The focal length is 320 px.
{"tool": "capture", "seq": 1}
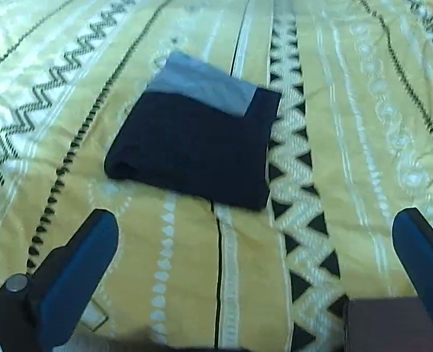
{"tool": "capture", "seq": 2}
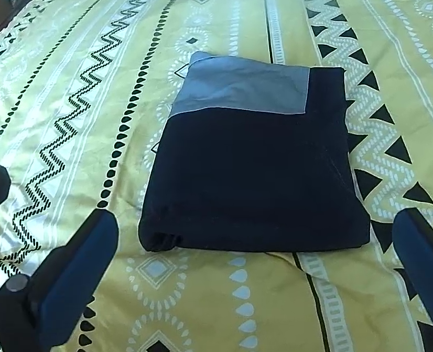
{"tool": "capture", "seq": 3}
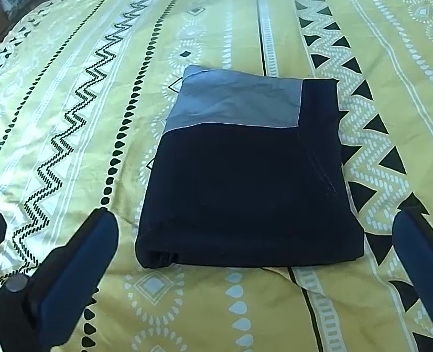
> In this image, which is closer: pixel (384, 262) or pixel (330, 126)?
pixel (384, 262)
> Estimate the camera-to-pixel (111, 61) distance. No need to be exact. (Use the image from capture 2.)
61 cm
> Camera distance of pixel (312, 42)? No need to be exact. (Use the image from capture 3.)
55 cm
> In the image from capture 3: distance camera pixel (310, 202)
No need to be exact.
33 cm
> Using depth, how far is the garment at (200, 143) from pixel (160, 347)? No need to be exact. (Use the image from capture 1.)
30 cm
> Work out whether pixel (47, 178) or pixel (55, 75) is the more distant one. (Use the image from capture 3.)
pixel (55, 75)
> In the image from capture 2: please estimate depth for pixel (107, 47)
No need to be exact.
65 cm
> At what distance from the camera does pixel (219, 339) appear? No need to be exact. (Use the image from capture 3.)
29 cm
